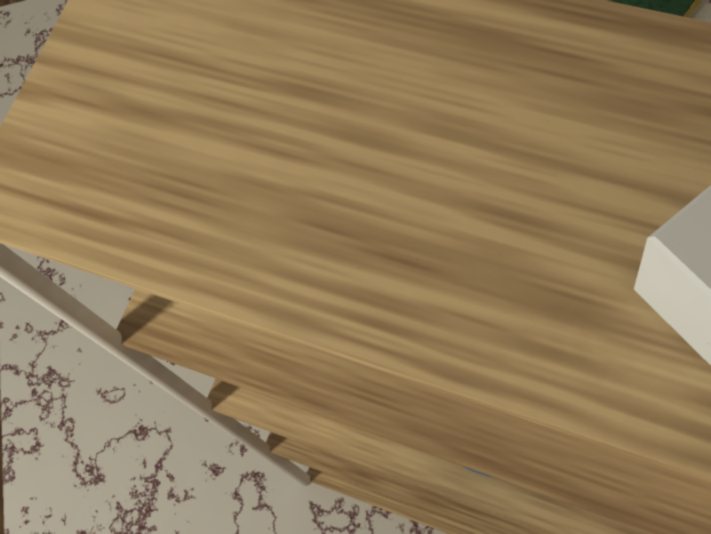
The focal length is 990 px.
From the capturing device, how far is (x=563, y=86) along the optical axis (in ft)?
1.202

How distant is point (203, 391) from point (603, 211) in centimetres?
75.5

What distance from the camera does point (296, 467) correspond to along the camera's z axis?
92.9 cm

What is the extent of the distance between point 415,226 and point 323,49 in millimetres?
86

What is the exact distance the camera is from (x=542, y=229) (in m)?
0.348

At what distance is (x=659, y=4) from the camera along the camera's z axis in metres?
1.080

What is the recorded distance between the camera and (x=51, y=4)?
1.266 meters

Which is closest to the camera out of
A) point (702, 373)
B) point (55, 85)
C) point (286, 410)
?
point (702, 373)

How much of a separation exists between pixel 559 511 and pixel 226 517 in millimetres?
461

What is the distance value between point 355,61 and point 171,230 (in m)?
0.096

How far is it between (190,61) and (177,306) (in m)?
0.178

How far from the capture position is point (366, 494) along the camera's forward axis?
3.184ft

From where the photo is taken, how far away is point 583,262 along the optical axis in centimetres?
34.1

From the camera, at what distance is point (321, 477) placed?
0.984 meters

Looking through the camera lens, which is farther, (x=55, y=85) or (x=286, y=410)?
(x=286, y=410)

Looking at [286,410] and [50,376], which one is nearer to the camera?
[286,410]

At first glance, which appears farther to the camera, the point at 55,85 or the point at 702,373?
the point at 55,85

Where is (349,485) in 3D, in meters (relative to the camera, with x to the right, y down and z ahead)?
(-0.006, 0.216, 0.976)

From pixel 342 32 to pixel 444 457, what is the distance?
0.215 m

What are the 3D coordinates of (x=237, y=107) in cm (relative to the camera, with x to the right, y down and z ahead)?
(-4.6, -6.3, 38.7)

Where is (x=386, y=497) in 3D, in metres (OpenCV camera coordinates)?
(0.030, 0.225, 0.966)

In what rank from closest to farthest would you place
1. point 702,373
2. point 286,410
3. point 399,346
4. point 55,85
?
point 702,373, point 399,346, point 55,85, point 286,410

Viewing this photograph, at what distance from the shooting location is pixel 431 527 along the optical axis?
95.1cm
